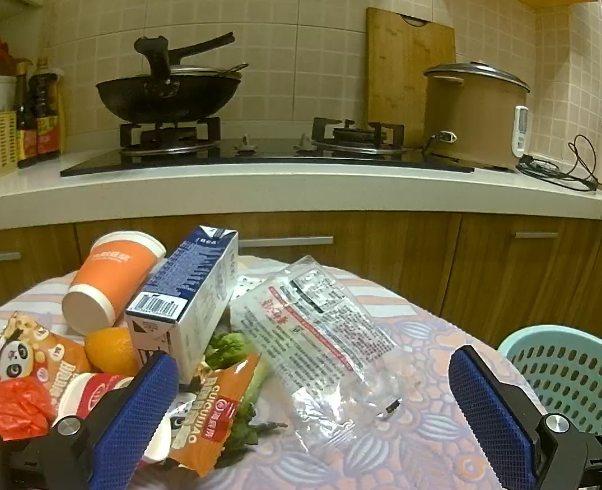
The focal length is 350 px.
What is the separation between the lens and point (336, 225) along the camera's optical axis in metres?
0.480

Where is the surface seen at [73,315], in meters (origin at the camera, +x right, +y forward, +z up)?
(-0.203, 0.252, -0.060)

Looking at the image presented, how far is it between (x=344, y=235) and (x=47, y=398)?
0.414 metres

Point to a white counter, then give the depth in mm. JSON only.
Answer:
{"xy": [258, 189], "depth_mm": 428}

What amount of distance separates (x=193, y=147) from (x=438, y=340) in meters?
0.545

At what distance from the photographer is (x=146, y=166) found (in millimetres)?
469

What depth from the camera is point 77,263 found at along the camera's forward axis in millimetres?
427

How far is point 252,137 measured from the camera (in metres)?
0.958

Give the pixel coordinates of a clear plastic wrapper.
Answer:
(320, 341)

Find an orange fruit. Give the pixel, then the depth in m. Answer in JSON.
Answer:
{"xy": [110, 348], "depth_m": 0.218}

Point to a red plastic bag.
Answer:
(7, 414)

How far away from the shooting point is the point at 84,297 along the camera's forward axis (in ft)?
0.808

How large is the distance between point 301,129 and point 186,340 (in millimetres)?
880

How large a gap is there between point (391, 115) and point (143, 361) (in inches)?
37.27

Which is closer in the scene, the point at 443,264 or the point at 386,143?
the point at 443,264

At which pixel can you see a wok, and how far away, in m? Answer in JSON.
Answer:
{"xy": [169, 93], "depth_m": 0.524}

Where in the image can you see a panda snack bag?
(23,351)

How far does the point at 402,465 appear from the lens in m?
0.176

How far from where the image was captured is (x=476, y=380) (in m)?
0.085

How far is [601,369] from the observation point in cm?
33.6

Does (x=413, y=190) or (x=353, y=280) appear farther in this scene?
(x=413, y=190)

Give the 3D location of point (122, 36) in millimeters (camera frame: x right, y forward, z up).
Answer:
(-520, 762, 604)
